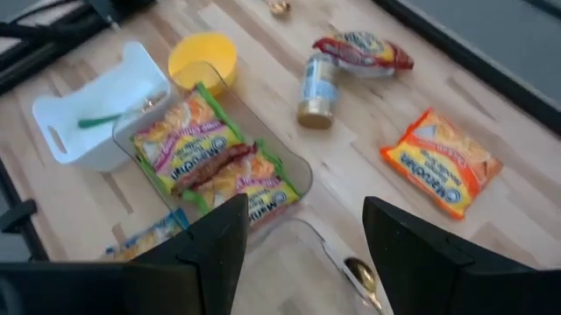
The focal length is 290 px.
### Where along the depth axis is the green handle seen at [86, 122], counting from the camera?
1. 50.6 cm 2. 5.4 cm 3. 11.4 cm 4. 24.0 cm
1

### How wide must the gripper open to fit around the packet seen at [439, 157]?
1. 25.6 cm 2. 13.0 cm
2

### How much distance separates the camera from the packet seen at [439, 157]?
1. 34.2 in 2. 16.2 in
2

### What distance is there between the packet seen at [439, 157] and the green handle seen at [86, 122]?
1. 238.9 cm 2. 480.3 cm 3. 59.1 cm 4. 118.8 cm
3

